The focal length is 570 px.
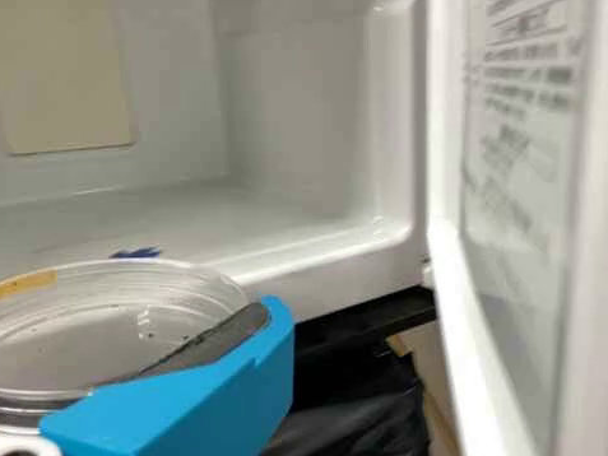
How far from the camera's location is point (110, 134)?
0.50m

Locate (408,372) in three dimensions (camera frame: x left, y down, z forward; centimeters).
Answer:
(-6.2, 8.6, 33.6)

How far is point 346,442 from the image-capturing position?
29.1 centimetres

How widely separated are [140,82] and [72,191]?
0.358 ft

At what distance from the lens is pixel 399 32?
1.042 feet

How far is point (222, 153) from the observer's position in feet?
1.72

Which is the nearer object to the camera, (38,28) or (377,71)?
(377,71)

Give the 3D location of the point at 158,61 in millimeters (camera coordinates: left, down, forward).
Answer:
(121, -139, 498)

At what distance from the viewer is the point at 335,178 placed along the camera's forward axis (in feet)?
1.27

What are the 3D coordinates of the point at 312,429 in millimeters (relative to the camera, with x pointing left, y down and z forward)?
(-5, 105, 296)

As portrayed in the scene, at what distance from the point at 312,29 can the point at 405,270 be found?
0.17 m

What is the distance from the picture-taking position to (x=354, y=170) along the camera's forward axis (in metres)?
0.37

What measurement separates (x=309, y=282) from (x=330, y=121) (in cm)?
12.5

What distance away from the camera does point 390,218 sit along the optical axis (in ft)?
1.14

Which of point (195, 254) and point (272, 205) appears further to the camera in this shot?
point (272, 205)

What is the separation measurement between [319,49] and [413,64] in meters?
0.09

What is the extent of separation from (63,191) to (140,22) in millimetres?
155

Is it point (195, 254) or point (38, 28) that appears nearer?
point (195, 254)

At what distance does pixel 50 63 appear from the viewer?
1.561 ft

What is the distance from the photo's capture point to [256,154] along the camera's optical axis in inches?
18.72

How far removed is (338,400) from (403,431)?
0.04m
